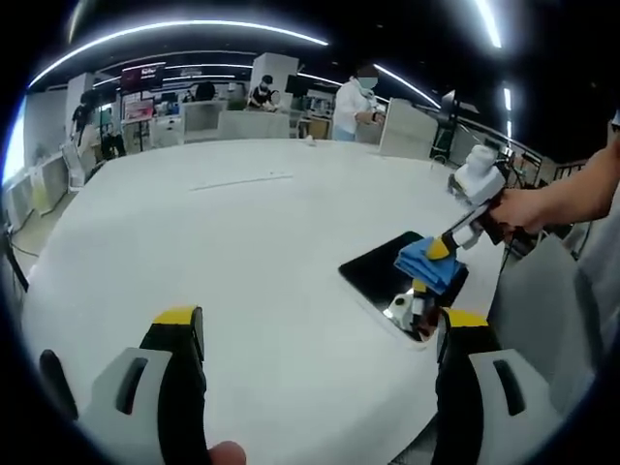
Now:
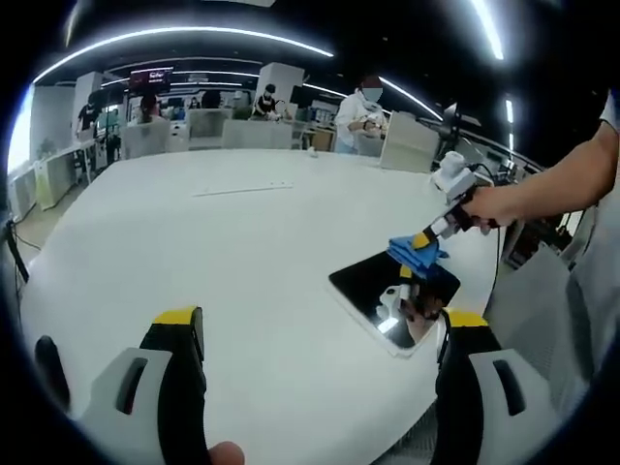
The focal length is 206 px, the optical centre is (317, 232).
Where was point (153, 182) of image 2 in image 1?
[149, 178]
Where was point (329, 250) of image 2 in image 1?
[336, 240]
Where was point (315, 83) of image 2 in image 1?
[310, 72]
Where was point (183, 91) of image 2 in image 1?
[176, 86]
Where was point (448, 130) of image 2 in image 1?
[446, 117]
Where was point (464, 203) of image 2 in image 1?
moved
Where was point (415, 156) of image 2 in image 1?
[414, 143]
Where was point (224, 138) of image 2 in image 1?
[220, 130]
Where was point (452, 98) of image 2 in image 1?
[449, 85]
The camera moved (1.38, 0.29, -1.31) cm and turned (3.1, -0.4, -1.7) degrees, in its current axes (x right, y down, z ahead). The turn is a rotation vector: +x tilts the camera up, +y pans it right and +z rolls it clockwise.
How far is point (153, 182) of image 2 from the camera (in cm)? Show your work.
Same point in image 1: (149, 178)
Lens distortion: too large to triangulate
Depth by eye ~ 56.9 cm
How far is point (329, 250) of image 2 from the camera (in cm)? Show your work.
Same point in image 1: (336, 240)
Lens distortion: small
Corrected for the turn = (336, 240) rotated by (-3.1, 0.4, 1.7) degrees = (337, 252)
Parallax in x = 337 - 329 = 8 px, too small to triangulate
Depth by eye ~ 39.3 cm
